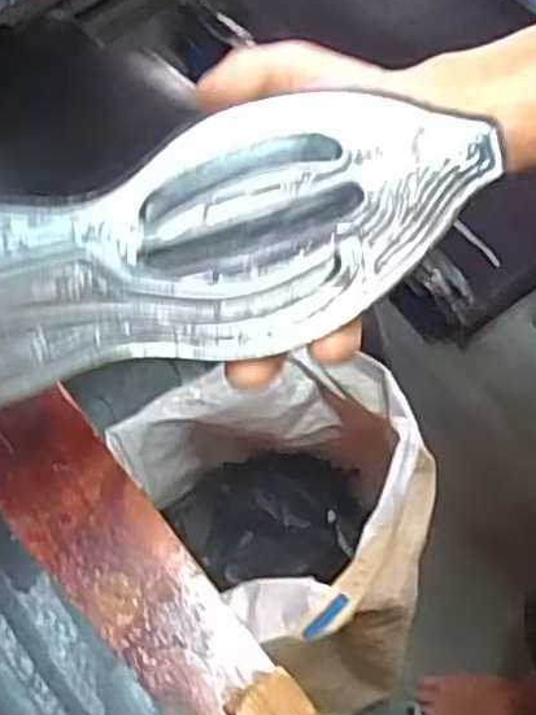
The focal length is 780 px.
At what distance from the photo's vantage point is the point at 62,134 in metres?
1.77

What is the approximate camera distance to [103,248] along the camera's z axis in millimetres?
311

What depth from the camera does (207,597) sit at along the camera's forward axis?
17.34 inches

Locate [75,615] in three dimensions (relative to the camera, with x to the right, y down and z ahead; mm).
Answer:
(-104, 137, 426)

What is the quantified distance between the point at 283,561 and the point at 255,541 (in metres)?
0.04

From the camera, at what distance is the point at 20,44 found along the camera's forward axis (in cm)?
161.5

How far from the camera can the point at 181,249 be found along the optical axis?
0.32 meters

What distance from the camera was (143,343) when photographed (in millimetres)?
316

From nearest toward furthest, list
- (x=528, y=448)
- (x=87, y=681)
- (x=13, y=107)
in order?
1. (x=87, y=681)
2. (x=528, y=448)
3. (x=13, y=107)

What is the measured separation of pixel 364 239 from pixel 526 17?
1.35 meters

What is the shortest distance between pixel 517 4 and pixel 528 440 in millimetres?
807

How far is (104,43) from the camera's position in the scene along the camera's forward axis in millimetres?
1664

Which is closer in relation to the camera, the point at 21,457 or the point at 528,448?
the point at 21,457

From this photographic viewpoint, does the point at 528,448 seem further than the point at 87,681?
Yes

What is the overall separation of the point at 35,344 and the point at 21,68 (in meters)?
1.55

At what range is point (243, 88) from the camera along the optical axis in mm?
310

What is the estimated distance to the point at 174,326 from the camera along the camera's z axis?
1.046 ft

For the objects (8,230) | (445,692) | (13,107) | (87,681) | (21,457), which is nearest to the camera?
(8,230)

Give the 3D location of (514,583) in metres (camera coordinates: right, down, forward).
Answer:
(0.368, 0.337, 1.271)

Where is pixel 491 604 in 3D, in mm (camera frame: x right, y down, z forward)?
(333, 369, 1271)

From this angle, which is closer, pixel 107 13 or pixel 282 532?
pixel 282 532

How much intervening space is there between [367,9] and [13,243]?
4.443ft

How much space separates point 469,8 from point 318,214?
1.34 meters
